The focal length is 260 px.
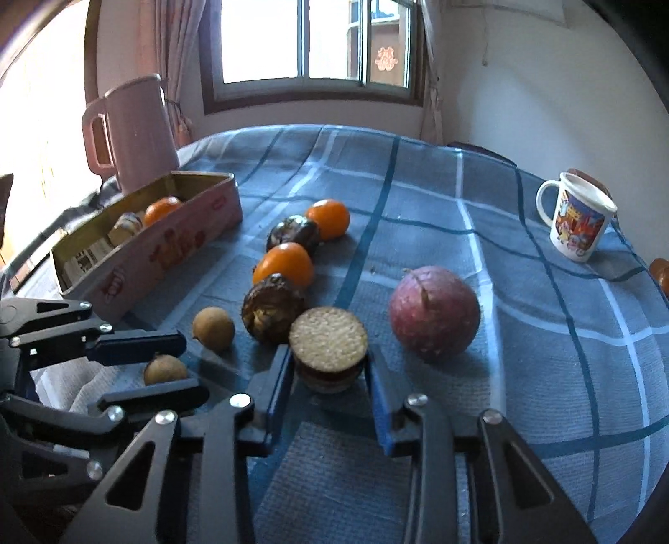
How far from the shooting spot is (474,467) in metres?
0.053

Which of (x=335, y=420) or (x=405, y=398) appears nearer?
(x=405, y=398)

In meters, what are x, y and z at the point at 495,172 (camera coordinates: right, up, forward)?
(0.257, 0.174, 0.300)

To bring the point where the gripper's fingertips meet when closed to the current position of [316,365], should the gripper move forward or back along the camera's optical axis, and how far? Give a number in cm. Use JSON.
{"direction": "back", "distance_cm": 3.1}

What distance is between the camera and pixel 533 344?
13.7cm

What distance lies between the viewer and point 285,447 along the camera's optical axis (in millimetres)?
100

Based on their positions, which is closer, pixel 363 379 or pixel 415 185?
pixel 363 379

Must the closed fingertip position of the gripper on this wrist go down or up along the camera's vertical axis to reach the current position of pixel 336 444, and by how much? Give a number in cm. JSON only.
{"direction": "down", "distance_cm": 3.6}

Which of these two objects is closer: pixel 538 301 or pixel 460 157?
pixel 538 301

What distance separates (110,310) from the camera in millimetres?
143

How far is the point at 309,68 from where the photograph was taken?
3.592 ft

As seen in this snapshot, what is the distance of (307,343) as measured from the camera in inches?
4.15

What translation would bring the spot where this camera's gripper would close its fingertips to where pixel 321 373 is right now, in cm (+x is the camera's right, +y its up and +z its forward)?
(-0.3, 0.2, -3.1)

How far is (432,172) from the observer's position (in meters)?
0.325

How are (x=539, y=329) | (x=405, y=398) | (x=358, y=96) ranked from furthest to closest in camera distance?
1. (x=358, y=96)
2. (x=539, y=329)
3. (x=405, y=398)

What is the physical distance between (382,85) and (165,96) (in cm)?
157.2

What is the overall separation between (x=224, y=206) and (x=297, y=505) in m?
0.242

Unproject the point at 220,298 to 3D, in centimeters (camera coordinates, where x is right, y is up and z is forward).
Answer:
(-7.5, -0.9, 16.9)

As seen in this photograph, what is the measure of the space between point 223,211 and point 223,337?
0.146 metres

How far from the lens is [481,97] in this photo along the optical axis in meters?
1.518

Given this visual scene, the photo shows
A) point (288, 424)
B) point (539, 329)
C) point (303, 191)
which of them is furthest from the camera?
point (303, 191)

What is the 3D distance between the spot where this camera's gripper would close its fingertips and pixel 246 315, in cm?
4.9

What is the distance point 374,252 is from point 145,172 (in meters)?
0.440

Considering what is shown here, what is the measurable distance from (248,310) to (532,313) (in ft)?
0.692

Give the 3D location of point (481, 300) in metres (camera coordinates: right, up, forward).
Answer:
(0.112, -0.010, 0.161)

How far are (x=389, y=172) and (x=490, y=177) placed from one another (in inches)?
6.27

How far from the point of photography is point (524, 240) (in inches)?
9.52
